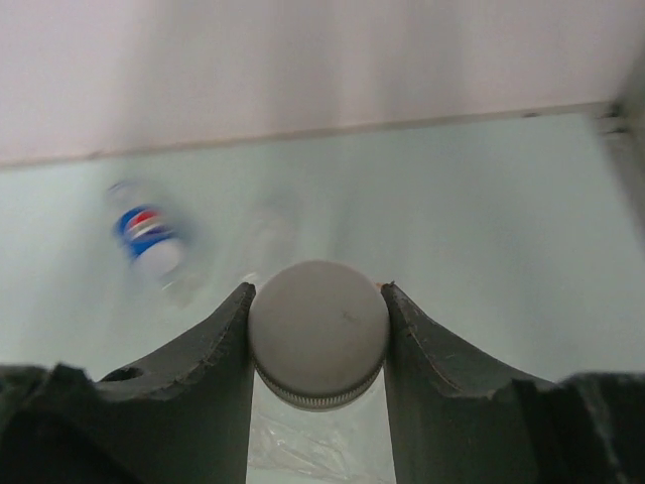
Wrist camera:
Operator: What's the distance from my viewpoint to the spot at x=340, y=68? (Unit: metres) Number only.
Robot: 0.574
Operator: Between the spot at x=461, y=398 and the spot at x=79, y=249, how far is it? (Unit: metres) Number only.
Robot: 0.648
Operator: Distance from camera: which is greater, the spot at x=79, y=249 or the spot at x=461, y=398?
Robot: spot at x=79, y=249
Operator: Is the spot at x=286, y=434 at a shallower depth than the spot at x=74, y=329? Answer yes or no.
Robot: Yes
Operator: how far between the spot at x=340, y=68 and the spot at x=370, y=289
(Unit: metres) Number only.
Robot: 0.513
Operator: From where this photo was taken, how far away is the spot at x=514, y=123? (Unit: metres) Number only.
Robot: 0.605
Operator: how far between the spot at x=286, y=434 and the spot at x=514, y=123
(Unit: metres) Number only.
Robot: 0.501
